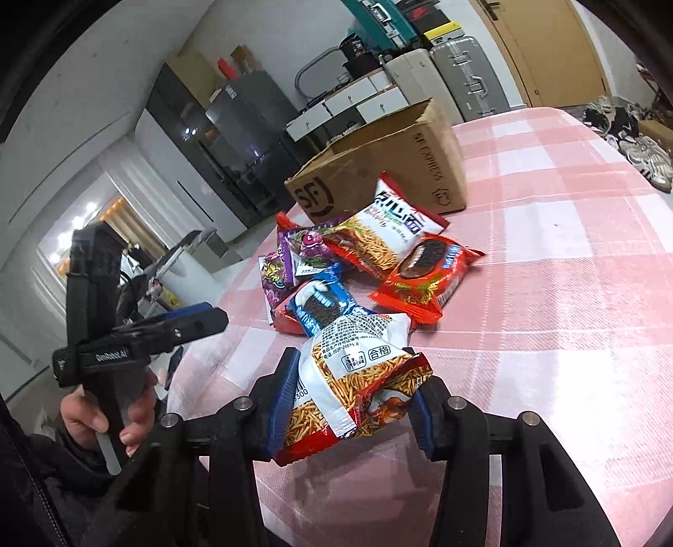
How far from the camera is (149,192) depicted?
114.61 inches

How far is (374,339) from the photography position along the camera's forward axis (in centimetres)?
10.4

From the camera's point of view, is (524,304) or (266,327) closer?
(524,304)

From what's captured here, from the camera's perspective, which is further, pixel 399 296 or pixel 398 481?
pixel 399 296

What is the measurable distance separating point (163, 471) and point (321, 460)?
14.7 centimetres

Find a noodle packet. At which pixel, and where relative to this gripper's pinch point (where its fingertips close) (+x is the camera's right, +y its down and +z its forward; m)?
(358, 379), offset (0.003, -0.003, -0.036)

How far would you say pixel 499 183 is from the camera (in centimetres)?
26.7

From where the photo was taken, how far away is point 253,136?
2288mm

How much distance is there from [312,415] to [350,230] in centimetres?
19.2

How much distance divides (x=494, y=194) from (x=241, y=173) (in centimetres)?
327.7

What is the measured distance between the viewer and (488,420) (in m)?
0.07

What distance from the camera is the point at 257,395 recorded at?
0.08 meters

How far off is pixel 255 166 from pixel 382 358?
3140 mm

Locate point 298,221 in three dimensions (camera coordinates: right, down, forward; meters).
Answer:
(-0.116, -0.158, 0.592)

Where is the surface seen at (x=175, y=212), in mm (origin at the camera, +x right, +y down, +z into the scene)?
(-2746, -1213, 3322)

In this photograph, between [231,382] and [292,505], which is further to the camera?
[231,382]

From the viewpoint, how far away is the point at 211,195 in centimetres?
323.9

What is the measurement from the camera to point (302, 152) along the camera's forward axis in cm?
239.7
